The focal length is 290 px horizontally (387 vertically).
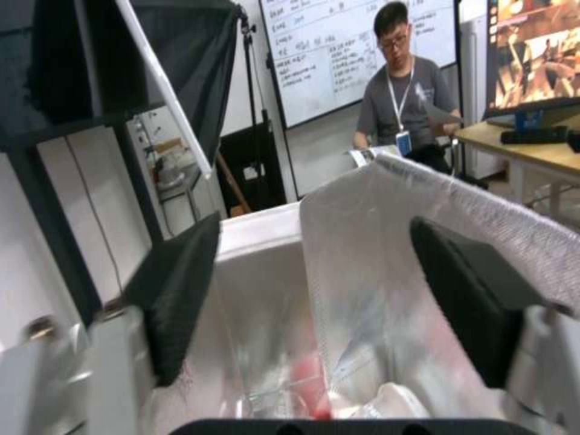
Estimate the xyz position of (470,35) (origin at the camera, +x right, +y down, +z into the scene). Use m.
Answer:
(1.538, -1.180, 2.475)

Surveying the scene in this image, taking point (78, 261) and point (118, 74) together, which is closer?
point (78, 261)

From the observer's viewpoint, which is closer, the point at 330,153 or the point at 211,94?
the point at 211,94

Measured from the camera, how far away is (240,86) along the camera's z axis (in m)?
2.444

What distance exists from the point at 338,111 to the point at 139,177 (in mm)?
1728

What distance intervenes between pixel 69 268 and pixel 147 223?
1.591 feet

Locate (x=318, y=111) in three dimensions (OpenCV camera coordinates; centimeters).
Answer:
(21.7, -66.6, 242.0)

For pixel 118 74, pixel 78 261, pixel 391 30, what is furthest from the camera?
pixel 391 30

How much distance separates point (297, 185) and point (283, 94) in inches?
26.27

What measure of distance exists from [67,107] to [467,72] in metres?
2.939

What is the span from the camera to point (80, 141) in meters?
0.894

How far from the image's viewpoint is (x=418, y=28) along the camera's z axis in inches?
93.90

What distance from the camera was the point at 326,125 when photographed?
261.8 cm

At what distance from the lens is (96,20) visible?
0.860 metres

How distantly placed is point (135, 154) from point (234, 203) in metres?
1.580

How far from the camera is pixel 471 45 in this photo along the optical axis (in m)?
2.492

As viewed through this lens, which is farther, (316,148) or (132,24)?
(316,148)

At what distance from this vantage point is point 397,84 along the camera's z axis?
5.913 feet

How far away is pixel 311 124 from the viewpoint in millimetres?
2595

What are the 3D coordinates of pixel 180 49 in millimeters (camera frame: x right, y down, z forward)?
(-388, -441, 1007)

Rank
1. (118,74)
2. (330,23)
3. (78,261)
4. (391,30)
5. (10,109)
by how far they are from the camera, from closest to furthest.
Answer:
(10,109), (78,261), (118,74), (391,30), (330,23)

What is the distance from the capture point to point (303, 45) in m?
2.259

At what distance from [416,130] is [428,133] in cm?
7.5
